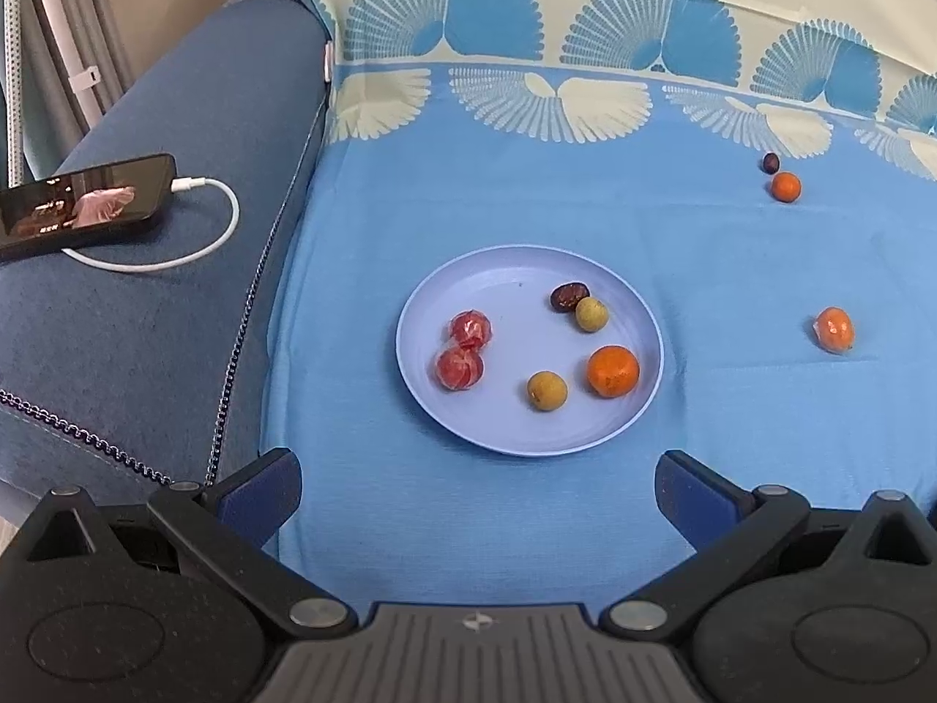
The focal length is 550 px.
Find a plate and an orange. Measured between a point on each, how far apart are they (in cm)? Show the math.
Plate: at (454, 419), depth ~ 36.9 cm
Orange: at (613, 371), depth ~ 37.0 cm
Difference across the image ~ 11.5 cm
Depth difference = 37.0 - 36.9 = 0.1 cm
Distance = sqrt(difference across the image**2 + depth difference**2) = sqrt(11.5**2 + 0.1**2) = 11.5 cm
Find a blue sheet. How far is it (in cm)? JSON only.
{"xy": [717, 242], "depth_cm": 50.2}
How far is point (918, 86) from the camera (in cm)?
65.5
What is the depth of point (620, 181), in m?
0.563
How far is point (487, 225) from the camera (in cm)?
51.3
